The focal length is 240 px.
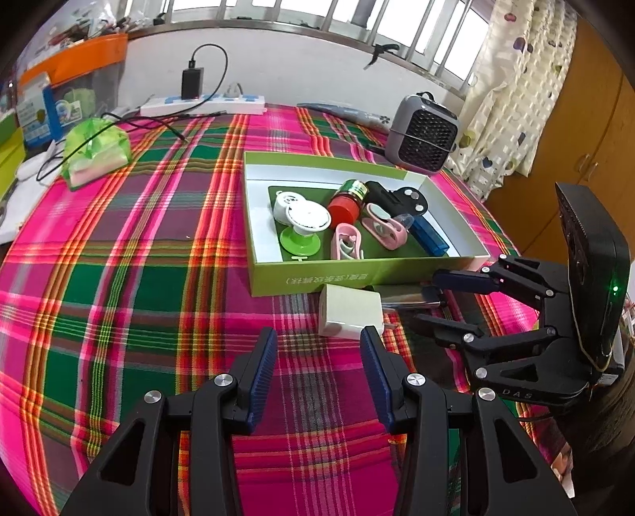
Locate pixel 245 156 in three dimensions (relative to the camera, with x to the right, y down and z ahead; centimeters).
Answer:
(-7.0, -11.2, 21.6)

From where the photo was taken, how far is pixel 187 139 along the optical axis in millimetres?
277

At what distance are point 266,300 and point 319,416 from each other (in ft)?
0.271

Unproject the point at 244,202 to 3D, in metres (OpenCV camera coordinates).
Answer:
(-0.059, -0.055, 0.187)

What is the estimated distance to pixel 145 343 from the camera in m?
0.120

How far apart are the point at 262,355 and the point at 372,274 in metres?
0.105

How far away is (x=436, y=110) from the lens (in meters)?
0.288

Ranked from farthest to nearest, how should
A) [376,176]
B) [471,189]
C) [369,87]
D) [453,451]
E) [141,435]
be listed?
1. [471,189]
2. [369,87]
3. [376,176]
4. [453,451]
5. [141,435]

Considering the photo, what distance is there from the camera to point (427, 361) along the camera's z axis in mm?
163

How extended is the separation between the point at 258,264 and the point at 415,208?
0.206 m

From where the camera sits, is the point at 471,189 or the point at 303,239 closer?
the point at 303,239

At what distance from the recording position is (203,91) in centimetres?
46.0

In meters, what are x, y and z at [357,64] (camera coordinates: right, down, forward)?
(0.114, -0.582, 0.502)

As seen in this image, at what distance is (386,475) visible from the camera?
105mm

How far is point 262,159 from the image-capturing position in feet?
0.746

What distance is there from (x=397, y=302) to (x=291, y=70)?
0.647 meters

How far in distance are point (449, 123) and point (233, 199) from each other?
0.351 meters

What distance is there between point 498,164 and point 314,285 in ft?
3.453

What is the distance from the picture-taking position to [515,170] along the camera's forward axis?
2.465 ft

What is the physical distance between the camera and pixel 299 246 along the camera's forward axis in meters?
0.190

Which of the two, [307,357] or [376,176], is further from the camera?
[376,176]

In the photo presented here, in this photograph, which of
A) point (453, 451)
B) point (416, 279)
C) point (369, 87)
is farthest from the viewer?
point (369, 87)

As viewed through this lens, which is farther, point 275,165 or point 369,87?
point 369,87
